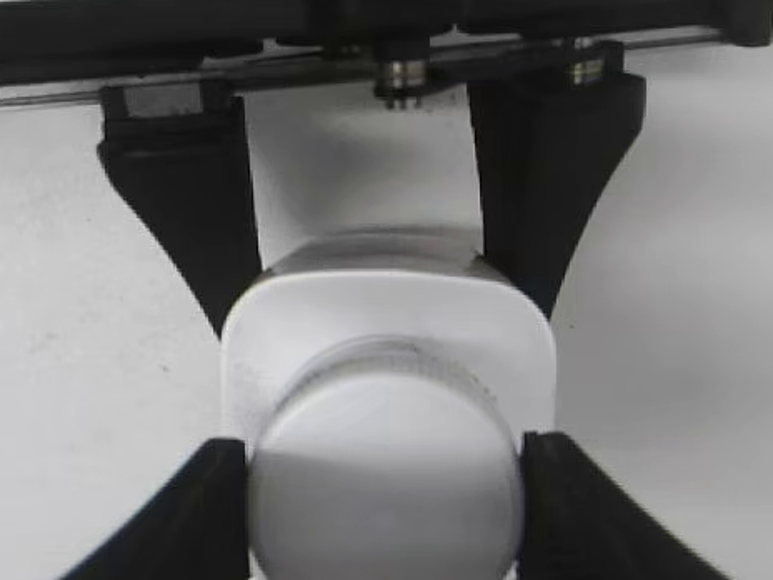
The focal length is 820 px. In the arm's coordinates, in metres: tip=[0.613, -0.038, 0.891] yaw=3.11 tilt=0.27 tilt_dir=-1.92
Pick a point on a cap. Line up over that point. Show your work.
Cap: at (382, 457)
Where the gripper would land: (385, 497)
Offset right in the picture ~ -0.002 m
Offset up in the picture ~ 0.013 m
Picture right, in the arm's axes = (cos(yaw), sin(yaw)) = (cos(3.11), sin(3.11)) = (-1.000, 0.032)
Picture up, in the arm's axes = (-sin(yaw), cos(yaw)) = (-0.032, -1.000)
Move = offset right * picture right + offset up * picture up = -0.002 * (-1.000, 0.032) + 0.013 * (-0.032, -1.000) = (0.002, -0.013) m
New position = tip + move = (0.613, -0.038) + (0.002, -0.013) = (0.615, -0.051) m
Length of the move = sqrt(0.002**2 + (-0.013)**2) = 0.013 m
Lined up already (within 0.02 m)? 0.013 < 0.02, so yes
